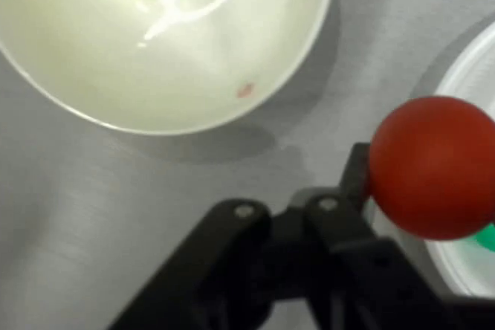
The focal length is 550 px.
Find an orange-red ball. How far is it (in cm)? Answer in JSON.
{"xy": [441, 167], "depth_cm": 14.0}
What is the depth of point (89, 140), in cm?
34.8
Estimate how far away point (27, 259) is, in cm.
36.4
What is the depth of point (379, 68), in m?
0.328
